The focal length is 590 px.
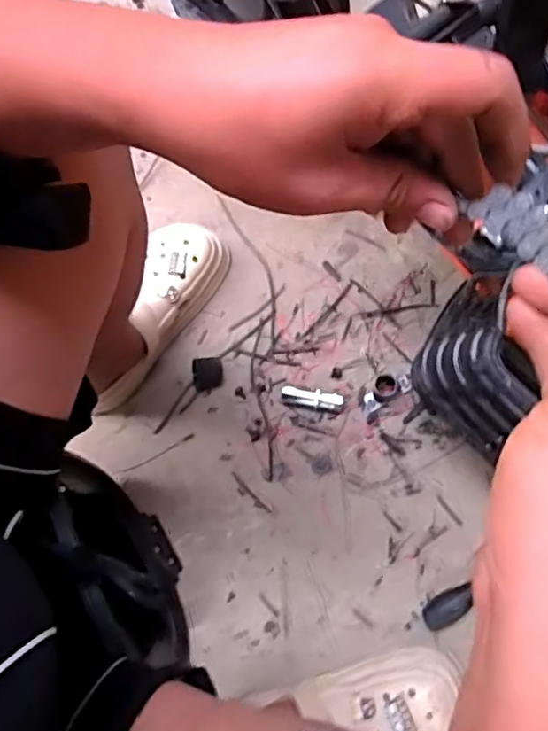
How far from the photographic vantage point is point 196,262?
0.795 meters

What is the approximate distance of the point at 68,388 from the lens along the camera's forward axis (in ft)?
1.450

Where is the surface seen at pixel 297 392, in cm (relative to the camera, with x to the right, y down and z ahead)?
(3.4, 3.1, 78.5)

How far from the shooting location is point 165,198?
858mm

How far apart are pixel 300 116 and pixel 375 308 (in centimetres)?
62.7

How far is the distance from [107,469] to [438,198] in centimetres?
68.7

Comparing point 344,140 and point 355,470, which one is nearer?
point 344,140

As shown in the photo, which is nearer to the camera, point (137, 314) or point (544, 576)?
point (544, 576)

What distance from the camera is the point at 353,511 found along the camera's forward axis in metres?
0.771

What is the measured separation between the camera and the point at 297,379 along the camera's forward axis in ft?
2.631

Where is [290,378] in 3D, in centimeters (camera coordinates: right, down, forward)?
(2.5, 1.3, 80.3)

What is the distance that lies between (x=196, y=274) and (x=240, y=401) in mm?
178

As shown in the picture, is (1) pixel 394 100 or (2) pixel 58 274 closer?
(1) pixel 394 100

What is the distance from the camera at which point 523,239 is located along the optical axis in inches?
8.70

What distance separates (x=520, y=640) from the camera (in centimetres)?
16.5

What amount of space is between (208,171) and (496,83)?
0.348ft

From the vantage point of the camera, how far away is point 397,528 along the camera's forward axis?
75.9cm

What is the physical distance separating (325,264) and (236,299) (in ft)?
0.452

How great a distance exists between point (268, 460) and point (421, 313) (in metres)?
0.280

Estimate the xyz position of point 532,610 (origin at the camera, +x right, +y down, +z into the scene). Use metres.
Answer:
(0.068, 0.063, 0.162)

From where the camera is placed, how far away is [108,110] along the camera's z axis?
0.210m

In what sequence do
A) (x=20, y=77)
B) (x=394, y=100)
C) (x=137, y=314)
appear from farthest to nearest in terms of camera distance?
(x=137, y=314) > (x=20, y=77) > (x=394, y=100)

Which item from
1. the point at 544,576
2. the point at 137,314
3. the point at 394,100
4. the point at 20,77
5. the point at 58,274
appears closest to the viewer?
the point at 544,576
